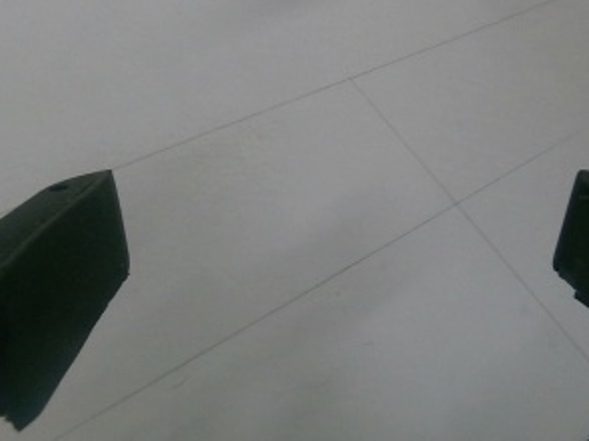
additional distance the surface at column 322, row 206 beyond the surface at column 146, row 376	4.3 centimeters
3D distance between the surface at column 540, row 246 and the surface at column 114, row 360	19.3 centimeters
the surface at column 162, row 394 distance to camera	15.5 centimeters
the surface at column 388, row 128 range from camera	22.8 centimeters
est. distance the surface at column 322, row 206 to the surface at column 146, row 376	10.1 centimeters
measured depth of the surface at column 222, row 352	16.4 centimeters
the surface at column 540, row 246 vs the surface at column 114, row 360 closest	the surface at column 114, row 360
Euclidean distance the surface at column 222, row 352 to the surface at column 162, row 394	2.5 centimeters
